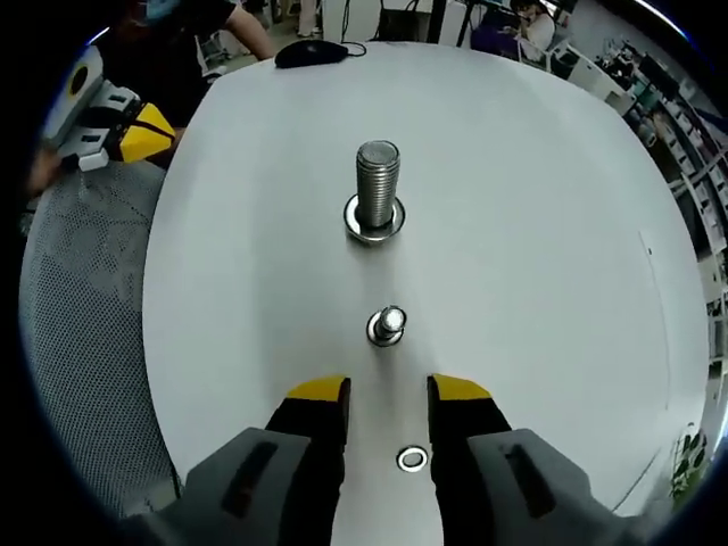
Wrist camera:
Does the camera see the spot at pixel <523, 96> from a shorter distance than the spot at pixel <412, 319>?
=> no
Does the camera see the spot at pixel <486, 174> from a shorter distance than the spot at pixel <527, 297>?
=> no
The spot at pixel <228, 424> is how far from the camera?
=> 0.104 m
